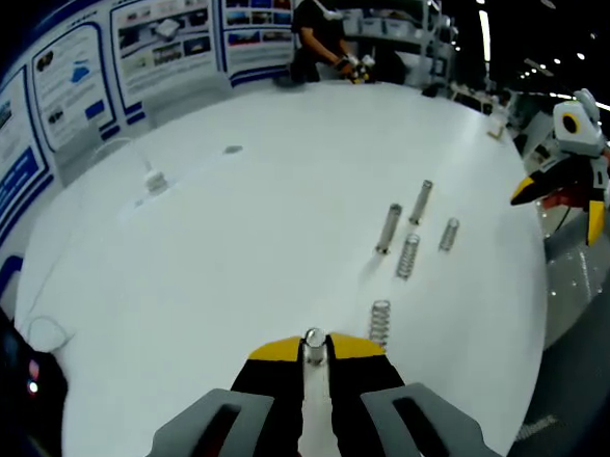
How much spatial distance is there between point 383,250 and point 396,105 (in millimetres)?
770

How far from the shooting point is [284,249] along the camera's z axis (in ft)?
0.74

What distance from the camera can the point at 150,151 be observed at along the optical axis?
48.7 centimetres

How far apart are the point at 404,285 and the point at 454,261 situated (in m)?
0.08

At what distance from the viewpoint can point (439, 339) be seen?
0.482ft

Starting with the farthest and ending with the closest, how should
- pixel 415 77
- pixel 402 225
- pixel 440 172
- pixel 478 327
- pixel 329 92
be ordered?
pixel 415 77 → pixel 329 92 → pixel 440 172 → pixel 402 225 → pixel 478 327

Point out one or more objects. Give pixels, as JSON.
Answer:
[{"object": "held pin", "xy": [313, 343]}]

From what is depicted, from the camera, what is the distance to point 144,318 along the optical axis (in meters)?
0.17

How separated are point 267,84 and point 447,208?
244.0 cm

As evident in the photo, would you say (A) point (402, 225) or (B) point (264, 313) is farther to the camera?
(A) point (402, 225)

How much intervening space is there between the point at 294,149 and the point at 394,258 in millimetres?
280

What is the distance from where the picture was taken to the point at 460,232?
23.5 cm

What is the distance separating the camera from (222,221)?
259 millimetres

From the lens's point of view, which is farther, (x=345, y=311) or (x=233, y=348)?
(x=345, y=311)

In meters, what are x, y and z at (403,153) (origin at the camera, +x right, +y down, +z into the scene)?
(0.194, -0.150, 0.388)

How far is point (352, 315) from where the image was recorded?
0.566 feet

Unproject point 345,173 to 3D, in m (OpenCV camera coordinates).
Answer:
(0.062, -0.084, 0.329)

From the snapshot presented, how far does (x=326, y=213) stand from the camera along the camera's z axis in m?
0.26
